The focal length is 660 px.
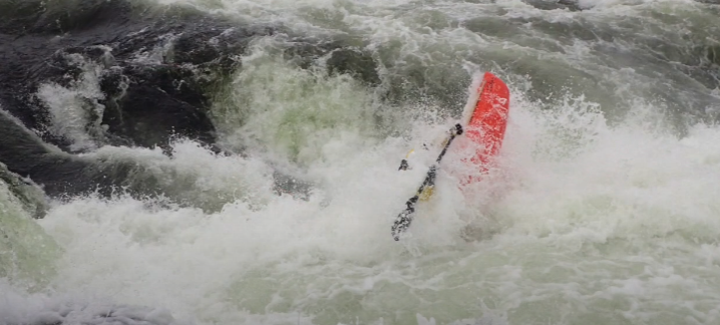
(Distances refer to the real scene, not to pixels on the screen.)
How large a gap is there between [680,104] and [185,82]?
5.19m

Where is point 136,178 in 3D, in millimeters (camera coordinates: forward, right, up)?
(5247, -1815, -127)

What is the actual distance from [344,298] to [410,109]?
9.94 ft

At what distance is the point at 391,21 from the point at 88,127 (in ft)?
13.2

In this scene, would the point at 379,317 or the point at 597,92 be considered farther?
the point at 597,92

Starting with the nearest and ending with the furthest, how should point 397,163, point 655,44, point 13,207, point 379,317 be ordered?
point 379,317, point 13,207, point 397,163, point 655,44

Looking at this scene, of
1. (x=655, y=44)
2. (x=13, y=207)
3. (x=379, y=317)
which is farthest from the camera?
(x=655, y=44)

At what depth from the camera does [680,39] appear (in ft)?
29.1

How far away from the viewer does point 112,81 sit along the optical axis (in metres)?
6.55

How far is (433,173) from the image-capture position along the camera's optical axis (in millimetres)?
4743

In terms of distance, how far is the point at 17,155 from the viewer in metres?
5.45

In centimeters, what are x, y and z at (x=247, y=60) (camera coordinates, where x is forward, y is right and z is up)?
(677, -118, 106)

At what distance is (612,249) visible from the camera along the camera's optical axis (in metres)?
4.34

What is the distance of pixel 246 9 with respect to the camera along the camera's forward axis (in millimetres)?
8301

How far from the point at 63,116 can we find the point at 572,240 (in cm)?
466

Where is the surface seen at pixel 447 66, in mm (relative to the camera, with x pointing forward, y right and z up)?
(7014, 931, 1024)

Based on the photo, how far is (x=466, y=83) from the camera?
6788mm

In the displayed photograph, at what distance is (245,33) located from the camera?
731 cm

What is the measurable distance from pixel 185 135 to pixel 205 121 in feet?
0.98

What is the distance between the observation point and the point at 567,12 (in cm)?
969

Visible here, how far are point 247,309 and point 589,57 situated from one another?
570cm

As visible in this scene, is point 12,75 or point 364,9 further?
point 364,9
